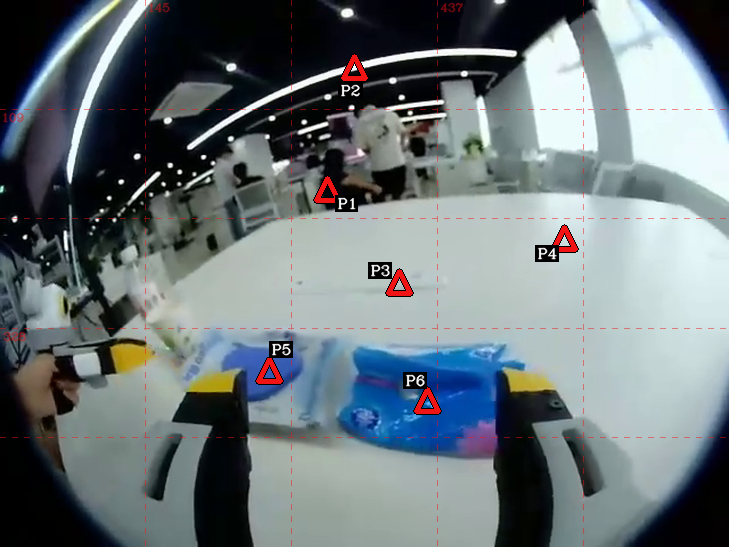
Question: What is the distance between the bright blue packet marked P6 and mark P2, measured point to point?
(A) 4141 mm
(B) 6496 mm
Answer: A

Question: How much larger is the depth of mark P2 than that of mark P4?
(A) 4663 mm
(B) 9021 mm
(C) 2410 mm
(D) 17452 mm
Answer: C

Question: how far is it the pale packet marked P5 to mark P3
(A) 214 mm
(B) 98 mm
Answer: A

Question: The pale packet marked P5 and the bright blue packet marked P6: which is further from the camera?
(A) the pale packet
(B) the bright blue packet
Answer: A

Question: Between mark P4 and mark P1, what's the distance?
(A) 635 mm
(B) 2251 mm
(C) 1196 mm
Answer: B

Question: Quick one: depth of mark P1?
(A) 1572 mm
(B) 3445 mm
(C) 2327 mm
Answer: C

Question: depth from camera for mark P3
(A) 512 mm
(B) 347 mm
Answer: B

